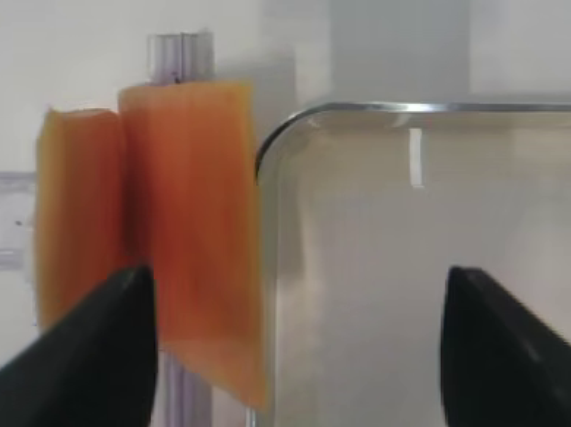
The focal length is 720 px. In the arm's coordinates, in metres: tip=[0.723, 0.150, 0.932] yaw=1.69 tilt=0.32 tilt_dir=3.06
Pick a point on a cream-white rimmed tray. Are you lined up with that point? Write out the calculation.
Cream-white rimmed tray: at (308, 122)
Going straight down, the gripper lands at: (270, 186)
Gap right in the image ≈ 0.015 m
Gap up in the image ≈ 0.022 m
Image right, in the arm's axes = (cos(yaw), sin(yaw)) = (cos(1.69), sin(1.69)) = (-0.119, 0.993)
Image up, in the arm's axes = (-sin(yaw), cos(yaw)) = (-0.993, -0.119)
Move = gap right * image right + gap up * image up = 0.015 * (-0.119, 0.993) + 0.022 * (-0.993, -0.119) = (-0.024, 0.012) m
Goal = tip + move = (0.723, 0.150) + (-0.024, 0.012) = (0.699, 0.162) m
Length of the move = sqrt((-0.024)^2 + 0.012^2) = 0.027 m
Lined up (within 0.02 m)? 0.027 >= 0.02, so no
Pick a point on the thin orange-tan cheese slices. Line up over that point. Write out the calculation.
Thin orange-tan cheese slices: at (151, 228)
Going straight down, the gripper lands at: (270, 186)
Gap right in the image ≈ -0.037 m
Gap up in the image ≈ -0.008 m
Image right, in the arm's axes = (cos(yaw), sin(yaw)) = (cos(1.69), sin(1.69)) = (-0.119, 0.993)
Image up, in the arm's axes = (-sin(yaw), cos(yaw)) = (-0.993, -0.119)
Move = gap right * image right + gap up * image up = -0.037 * (-0.119, 0.993) + (-0.008) * (-0.993, -0.119) = (0.012, -0.036) m
Goal = tip + move = (0.723, 0.150) + (0.012, -0.036) = (0.735, 0.114) m
Length of the move = sqrt(0.012^2 + (-0.036)^2) = 0.038 m
Lined up already (within 0.02 m)? 0.038 >= 0.02, so no
